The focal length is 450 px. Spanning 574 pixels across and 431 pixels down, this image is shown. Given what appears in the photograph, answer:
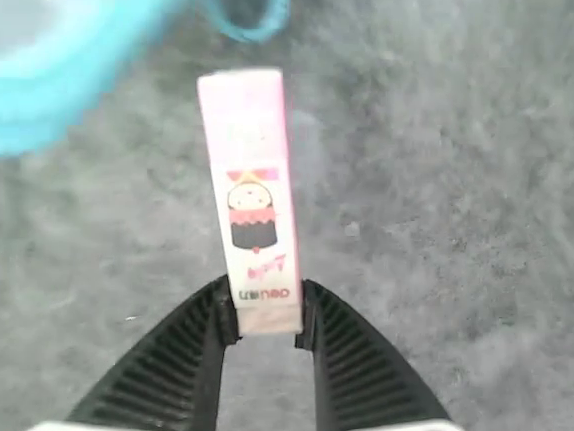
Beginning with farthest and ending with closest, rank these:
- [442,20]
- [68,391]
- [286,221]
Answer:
[68,391]
[442,20]
[286,221]

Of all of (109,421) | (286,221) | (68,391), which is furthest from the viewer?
(68,391)

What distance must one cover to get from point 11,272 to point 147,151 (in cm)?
7.5

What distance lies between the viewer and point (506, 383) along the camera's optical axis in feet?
0.673

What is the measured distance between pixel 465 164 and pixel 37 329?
7.41 inches

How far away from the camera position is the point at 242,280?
0.121 m

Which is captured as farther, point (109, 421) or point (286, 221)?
point (286, 221)

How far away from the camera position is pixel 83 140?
0.173 m

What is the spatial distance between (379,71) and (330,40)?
0.071ft

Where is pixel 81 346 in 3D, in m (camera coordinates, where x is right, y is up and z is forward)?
(-0.086, -0.055, 0.192)

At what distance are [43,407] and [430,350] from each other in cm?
17.1

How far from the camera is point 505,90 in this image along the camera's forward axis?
17.5 centimetres

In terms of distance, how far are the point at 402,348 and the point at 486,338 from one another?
38 mm

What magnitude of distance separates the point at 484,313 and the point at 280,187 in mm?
132

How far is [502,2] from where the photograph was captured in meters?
0.167

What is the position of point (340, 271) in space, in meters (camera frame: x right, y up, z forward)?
(0.023, -0.024, 0.189)

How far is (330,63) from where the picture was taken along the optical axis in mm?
169

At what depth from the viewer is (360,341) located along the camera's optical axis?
0.106 meters

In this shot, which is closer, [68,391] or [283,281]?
[283,281]

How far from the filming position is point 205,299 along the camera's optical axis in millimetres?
120

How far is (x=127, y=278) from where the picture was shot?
0.611 feet

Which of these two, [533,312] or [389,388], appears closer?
[389,388]

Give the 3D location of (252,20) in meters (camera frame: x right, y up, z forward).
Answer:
(-0.012, 0.069, 0.162)
